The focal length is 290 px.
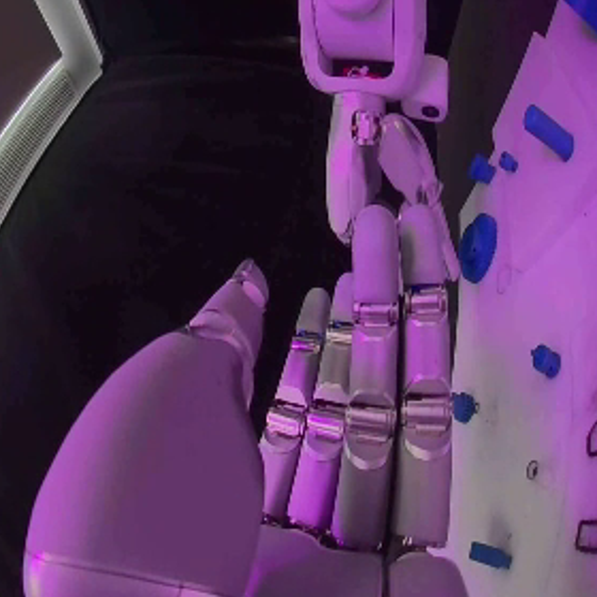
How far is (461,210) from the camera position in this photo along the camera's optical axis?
14.24 inches

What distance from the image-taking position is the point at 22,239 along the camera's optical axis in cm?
78.8

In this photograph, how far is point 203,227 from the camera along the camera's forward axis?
30.44 inches

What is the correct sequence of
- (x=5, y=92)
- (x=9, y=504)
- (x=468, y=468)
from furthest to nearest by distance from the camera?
(x=5, y=92) > (x=9, y=504) > (x=468, y=468)

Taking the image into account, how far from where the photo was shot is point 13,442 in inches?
20.92

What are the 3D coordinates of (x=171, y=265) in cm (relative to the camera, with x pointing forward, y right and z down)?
(73.3, -33.9, -7.9)

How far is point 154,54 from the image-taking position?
1.16 meters

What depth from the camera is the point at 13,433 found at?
54.0 cm

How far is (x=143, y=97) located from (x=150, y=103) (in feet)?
0.24

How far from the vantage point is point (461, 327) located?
0.29m

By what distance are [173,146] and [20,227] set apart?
0.71 m

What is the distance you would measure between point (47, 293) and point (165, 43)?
3.558 feet

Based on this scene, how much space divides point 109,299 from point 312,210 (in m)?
0.60

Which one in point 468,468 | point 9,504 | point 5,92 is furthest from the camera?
point 5,92

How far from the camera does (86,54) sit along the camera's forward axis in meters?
1.05

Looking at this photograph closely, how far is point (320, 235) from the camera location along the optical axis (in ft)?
2.51

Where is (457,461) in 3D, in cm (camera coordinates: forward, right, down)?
(23.1, 15.1, 11.0)

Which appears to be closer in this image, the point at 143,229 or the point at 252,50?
the point at 143,229

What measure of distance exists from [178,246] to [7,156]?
98.7cm

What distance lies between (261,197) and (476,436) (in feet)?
2.36

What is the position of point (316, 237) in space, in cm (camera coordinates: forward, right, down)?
(76.2, 4.8, -12.7)

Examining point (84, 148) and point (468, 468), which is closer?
point (468, 468)

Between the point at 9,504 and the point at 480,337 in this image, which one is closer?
the point at 480,337
